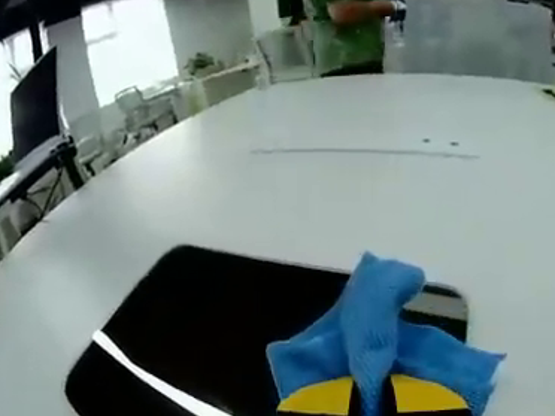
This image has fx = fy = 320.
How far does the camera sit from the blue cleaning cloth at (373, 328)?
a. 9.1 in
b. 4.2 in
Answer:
b
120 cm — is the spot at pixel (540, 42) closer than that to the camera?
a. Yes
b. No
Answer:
a
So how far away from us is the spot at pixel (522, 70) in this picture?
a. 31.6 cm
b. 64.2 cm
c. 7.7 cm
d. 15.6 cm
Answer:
b
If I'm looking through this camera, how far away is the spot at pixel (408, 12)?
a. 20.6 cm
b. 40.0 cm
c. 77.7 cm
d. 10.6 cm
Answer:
c
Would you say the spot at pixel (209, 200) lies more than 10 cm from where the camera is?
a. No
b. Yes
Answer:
b
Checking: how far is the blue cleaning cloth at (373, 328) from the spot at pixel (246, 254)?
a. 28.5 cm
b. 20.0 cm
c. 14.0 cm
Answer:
c
